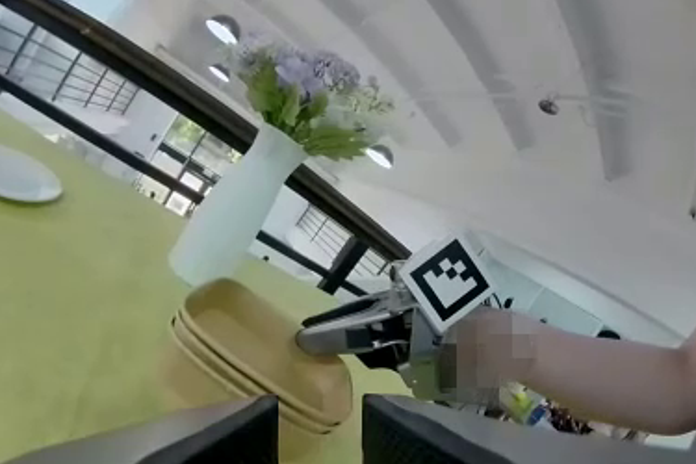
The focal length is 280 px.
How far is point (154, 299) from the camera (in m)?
0.280
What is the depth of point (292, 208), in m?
5.372
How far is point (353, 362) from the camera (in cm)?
49.6
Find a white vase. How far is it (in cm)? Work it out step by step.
Location: (221, 229)
Endpoints: (210, 192), (260, 223)
Span in pixels = √((260 - 210)² + (223 - 192)²) = 59 px
Physical span ≈ 7.9 cm
Depth = focal length × physical span / span in pixels = 280 × 7.9 / 59 = 37.5 cm
